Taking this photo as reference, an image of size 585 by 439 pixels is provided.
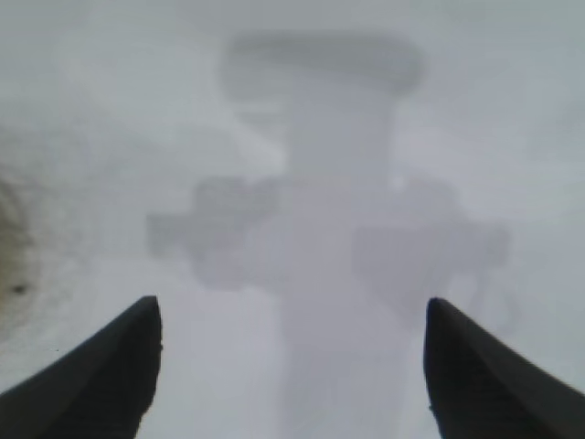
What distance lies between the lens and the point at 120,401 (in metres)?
0.095

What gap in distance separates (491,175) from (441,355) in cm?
12.0

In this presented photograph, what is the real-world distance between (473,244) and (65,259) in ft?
0.622

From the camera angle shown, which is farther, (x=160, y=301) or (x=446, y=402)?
(x=160, y=301)

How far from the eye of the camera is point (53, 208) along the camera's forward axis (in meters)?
0.219

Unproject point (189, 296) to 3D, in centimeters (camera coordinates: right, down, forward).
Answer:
(-5.1, 4.2, 22.5)

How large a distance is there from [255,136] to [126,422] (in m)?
0.135

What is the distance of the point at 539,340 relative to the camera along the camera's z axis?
0.220 m

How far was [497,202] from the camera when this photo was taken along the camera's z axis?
0.685 ft

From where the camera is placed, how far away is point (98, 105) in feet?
0.686

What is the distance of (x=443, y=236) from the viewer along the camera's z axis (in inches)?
8.38

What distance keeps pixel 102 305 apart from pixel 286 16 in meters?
0.159

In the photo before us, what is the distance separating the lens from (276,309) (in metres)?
0.224

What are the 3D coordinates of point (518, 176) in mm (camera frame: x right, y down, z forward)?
(97, -15, 206)

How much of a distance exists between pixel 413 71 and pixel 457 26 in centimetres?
2.5

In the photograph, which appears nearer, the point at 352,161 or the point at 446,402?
the point at 446,402

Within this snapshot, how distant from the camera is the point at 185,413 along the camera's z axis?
239 mm

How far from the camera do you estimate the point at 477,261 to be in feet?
0.703

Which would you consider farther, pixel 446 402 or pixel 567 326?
pixel 567 326

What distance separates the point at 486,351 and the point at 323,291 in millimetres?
130

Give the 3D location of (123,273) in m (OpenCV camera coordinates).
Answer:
(-0.081, 0.030, 0.224)
